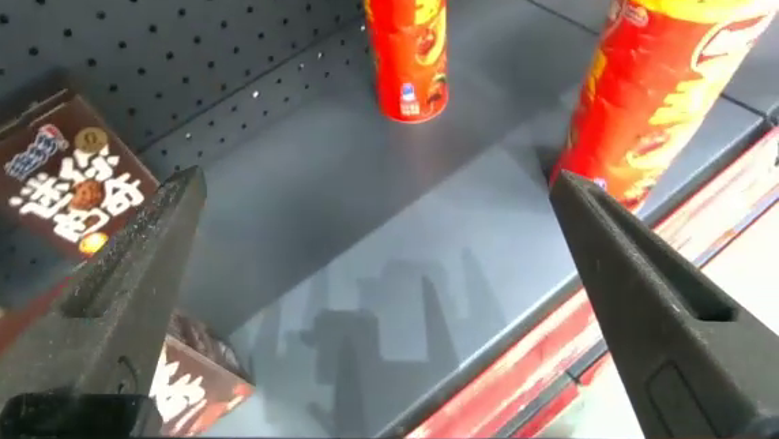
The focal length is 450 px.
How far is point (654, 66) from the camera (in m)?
0.220
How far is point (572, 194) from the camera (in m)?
0.117
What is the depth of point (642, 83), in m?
0.230
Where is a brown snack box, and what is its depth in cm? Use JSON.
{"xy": [51, 167], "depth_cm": 30.1}
